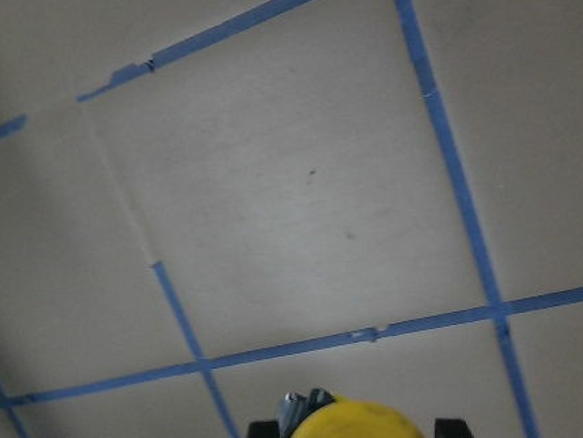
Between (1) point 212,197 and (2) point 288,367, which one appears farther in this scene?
(2) point 288,367

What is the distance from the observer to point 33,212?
53.4 cm

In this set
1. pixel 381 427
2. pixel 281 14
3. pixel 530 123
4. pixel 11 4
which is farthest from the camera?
pixel 11 4

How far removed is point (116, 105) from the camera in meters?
0.47

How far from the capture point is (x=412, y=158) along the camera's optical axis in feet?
1.35

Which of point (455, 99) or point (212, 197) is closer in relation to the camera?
point (455, 99)

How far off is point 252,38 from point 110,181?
6.49 inches

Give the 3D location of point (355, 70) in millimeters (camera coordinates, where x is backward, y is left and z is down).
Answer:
(-403, -41, -95)

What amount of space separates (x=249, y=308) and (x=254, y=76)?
0.18 m

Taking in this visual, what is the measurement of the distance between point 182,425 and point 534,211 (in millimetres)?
358

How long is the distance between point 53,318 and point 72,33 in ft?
0.84

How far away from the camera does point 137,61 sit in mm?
451

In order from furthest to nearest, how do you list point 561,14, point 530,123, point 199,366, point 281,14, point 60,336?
point 60,336
point 199,366
point 281,14
point 530,123
point 561,14

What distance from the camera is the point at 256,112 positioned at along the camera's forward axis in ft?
1.43

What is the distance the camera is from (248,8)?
41.1 centimetres

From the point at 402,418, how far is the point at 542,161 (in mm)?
282

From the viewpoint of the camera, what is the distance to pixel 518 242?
1.338 feet

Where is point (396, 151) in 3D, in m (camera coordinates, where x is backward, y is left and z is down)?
(-0.413, -0.068, -0.044)

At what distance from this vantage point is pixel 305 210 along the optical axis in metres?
0.45

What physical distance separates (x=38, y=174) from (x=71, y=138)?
1.93 inches

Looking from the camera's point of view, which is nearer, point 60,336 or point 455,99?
point 455,99

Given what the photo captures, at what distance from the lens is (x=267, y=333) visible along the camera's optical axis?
50.0 cm

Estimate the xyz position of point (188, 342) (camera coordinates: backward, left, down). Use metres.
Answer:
(-0.529, 0.086, 0.103)
